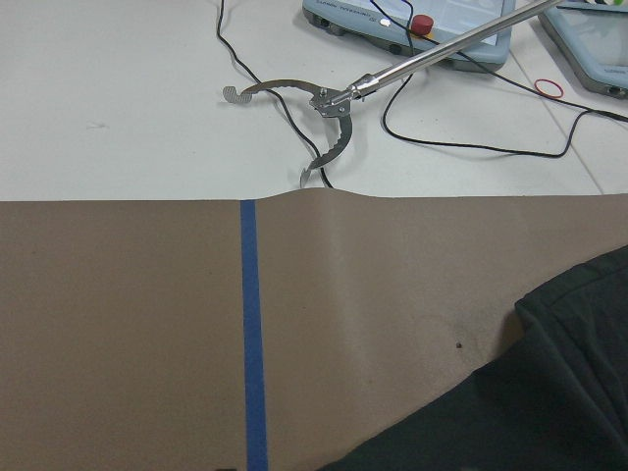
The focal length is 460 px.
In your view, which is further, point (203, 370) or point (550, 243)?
point (550, 243)

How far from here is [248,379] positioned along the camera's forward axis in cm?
24.5

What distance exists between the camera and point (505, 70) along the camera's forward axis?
661mm

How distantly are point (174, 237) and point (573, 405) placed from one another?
0.817 ft

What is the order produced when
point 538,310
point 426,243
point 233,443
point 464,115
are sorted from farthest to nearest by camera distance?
point 464,115 → point 426,243 → point 538,310 → point 233,443

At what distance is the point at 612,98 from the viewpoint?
0.646 metres

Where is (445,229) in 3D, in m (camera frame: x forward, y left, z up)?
(0.324, -0.093, 0.006)

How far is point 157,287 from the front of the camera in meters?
0.271

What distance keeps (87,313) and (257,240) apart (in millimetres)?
108

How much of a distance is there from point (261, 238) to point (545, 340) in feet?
0.588

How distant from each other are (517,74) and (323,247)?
522 mm

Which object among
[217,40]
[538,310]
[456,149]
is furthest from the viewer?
[217,40]

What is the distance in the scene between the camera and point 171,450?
220mm

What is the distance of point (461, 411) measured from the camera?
24.5 centimetres

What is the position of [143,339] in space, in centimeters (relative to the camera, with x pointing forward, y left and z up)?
(25.2, 9.4, -5.6)

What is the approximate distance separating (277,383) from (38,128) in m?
0.416

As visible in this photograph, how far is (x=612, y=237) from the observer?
33.6 centimetres

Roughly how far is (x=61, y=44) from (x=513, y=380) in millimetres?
632

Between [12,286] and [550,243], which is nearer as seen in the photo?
[12,286]

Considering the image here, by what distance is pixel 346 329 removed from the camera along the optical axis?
0.268m

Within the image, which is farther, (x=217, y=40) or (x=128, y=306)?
(x=217, y=40)

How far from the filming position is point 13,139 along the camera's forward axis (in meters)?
0.473

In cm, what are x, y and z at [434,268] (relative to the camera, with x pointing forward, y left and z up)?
(30.2, -7.9, -2.0)
